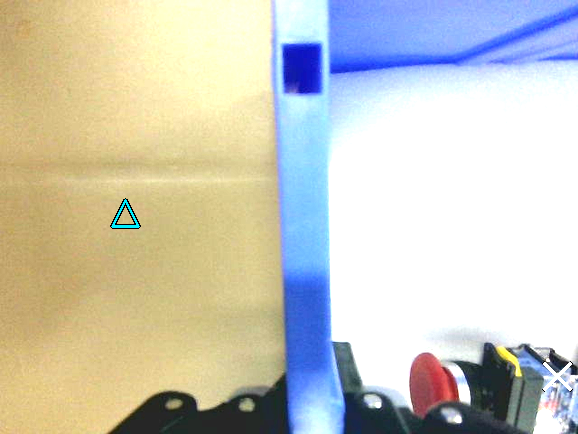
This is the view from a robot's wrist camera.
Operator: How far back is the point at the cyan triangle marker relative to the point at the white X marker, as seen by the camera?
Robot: 47 mm behind.
